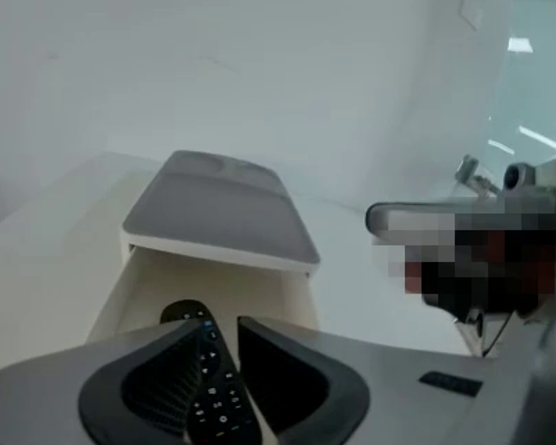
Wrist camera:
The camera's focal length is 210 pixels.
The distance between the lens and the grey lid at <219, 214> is 21.5 centimetres.
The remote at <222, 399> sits 11.5 centimetres from the camera.
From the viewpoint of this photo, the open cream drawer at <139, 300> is 18.1 centimetres away.
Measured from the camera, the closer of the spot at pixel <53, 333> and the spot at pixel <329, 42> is the spot at pixel <53, 333>.
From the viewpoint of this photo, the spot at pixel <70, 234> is 20.0 centimetres away.
